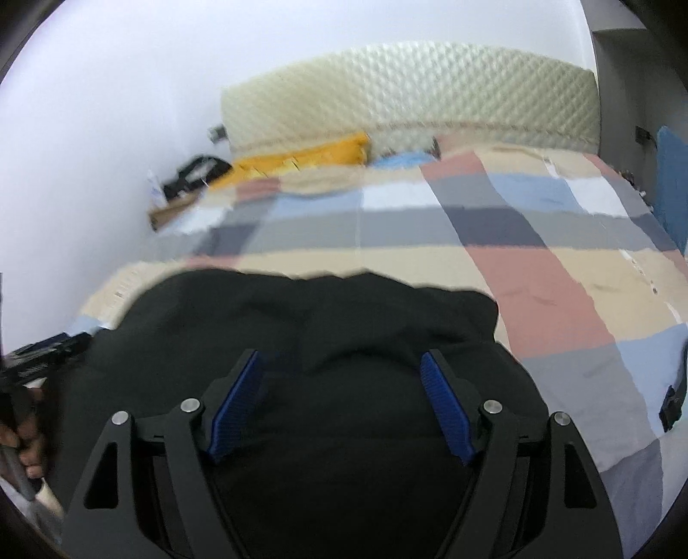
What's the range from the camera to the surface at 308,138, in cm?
Approximately 100.2 cm.
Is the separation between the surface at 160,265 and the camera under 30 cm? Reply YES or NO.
NO
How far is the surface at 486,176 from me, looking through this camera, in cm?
Around 59.6 cm.
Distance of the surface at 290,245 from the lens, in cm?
Around 52.8 cm.
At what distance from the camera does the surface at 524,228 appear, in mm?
About 434 mm from the camera.
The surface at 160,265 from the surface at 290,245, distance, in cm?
That's roughly 38.3 cm.
